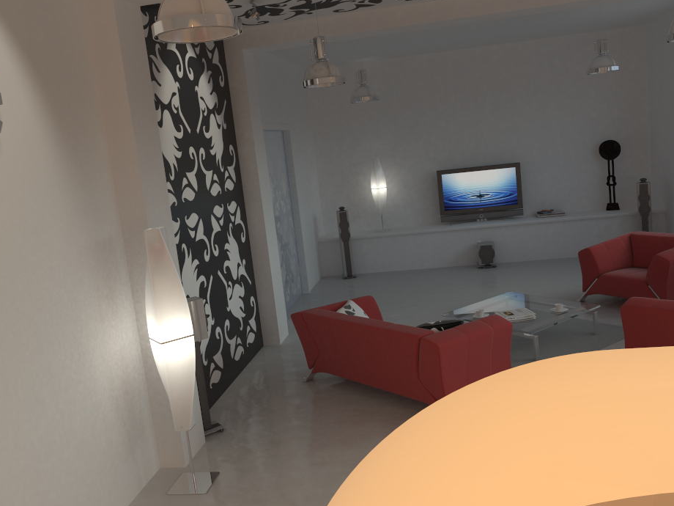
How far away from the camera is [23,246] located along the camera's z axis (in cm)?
346

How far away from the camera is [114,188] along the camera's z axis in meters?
4.45

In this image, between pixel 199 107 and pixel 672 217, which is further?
pixel 672 217

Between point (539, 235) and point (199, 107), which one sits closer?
point (199, 107)

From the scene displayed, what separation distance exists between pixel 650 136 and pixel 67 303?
9584 millimetres

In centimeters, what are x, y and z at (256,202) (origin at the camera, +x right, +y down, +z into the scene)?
(-89, -56, 721)

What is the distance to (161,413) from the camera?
4.70 m

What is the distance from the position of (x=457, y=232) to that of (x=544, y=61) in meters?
3.10

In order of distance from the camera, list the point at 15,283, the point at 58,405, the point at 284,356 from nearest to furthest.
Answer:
the point at 15,283
the point at 58,405
the point at 284,356

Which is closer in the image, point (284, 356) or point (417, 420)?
point (417, 420)

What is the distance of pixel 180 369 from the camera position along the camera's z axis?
427cm

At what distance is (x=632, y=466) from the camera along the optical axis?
84cm

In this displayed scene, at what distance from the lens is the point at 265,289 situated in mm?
7378

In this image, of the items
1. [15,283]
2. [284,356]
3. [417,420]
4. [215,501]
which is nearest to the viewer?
[417,420]

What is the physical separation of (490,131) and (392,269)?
2823 mm

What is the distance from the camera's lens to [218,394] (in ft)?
19.8

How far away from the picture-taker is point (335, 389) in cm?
591

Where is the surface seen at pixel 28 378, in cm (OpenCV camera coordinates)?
(-162, 65, 343)

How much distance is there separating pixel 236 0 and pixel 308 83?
3.16 feet

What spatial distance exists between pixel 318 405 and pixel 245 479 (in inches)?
48.5

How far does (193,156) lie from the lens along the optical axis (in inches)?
232

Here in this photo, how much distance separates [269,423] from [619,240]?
4.87 meters

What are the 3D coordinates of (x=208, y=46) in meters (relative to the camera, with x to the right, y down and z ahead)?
(-1.29, -2.07, 6.49)
